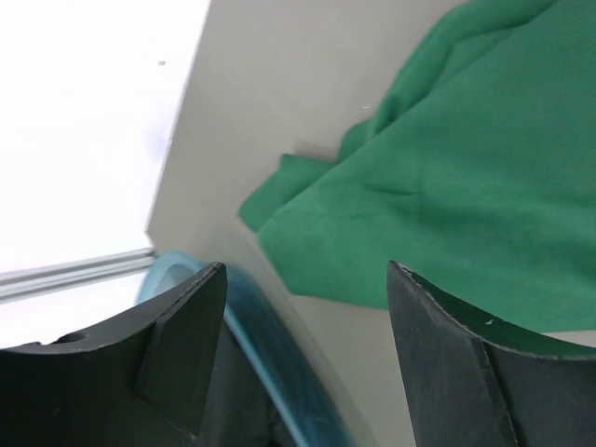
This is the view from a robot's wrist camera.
the surface at (311, 174) z-depth ... 30.7 cm
true distance the surface at (534, 115) to the surface at (443, 51) ... 6.3 cm
farther one between the surface at (443, 51) and the surface at (383, 52) ... the surface at (383, 52)
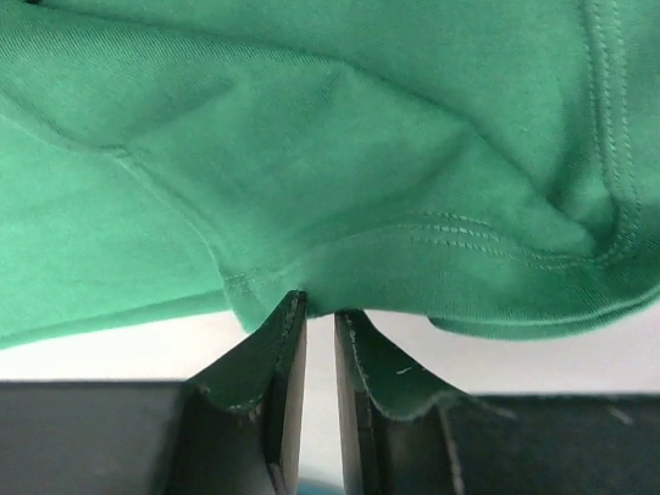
the surface at (552, 344) z-depth ... 17.8 cm
true distance the surface at (426, 64) to the surface at (634, 323) ... 11.5 cm
farther one between the surface at (634, 323) and the surface at (426, 64) ... the surface at (634, 323)
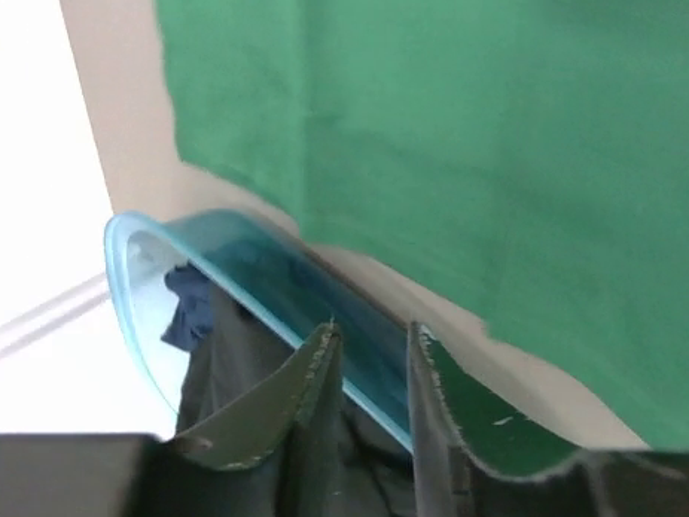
the surface at (462, 118) z-depth ... 24.5 cm
true distance the surface at (345, 130) to the surface at (512, 425) ... 23.5 cm
farther one between the surface at (459, 230) and the surface at (512, 425) ... the surface at (459, 230)
